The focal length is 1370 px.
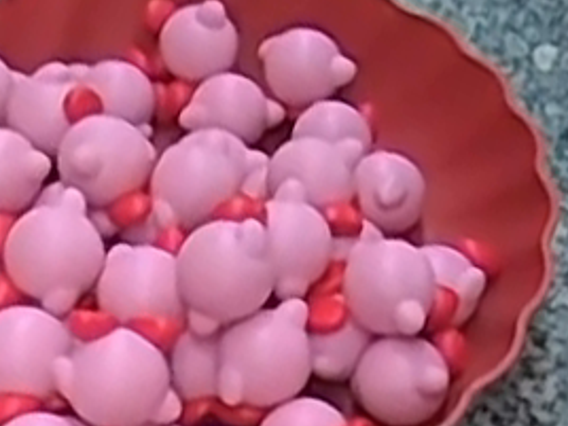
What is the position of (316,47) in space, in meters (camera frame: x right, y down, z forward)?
(0.013, -0.063, 0.528)

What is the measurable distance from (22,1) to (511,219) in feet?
0.68

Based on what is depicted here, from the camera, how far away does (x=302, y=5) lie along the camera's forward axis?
0.53 meters

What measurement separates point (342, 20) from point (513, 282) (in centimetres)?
14.0

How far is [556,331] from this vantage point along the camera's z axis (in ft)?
1.54

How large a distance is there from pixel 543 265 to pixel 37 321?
156 millimetres

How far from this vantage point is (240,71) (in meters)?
0.54

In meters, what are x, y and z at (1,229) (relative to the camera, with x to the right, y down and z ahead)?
(-0.088, 0.006, 0.440)

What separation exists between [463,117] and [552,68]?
91 mm

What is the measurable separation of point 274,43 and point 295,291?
136 millimetres

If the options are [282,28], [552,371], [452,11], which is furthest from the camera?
[452,11]

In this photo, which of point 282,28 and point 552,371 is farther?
point 282,28

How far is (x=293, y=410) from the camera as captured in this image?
0.41 metres

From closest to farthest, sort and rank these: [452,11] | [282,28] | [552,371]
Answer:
[552,371], [282,28], [452,11]

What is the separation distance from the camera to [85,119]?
18.46 inches

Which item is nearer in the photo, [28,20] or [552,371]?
[552,371]

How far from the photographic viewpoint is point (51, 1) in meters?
0.54

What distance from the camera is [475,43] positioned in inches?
23.03

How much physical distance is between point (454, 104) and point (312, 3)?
7.1 cm

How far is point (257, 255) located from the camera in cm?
40.6

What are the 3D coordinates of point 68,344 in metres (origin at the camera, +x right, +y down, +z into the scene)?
(-0.063, 0.039, 0.408)

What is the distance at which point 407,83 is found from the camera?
1.697 ft
